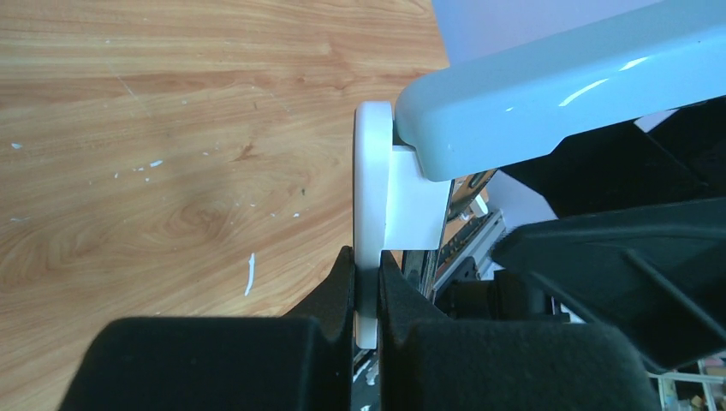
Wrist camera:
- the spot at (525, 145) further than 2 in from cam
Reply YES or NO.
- YES
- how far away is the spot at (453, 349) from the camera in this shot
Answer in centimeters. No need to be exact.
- around 3 cm
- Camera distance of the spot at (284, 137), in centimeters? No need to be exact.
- around 35 cm
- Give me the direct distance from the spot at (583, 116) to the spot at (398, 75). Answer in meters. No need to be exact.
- around 0.48 m
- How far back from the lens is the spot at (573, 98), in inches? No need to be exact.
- around 3 in
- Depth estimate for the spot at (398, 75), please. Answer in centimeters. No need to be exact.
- around 53 cm
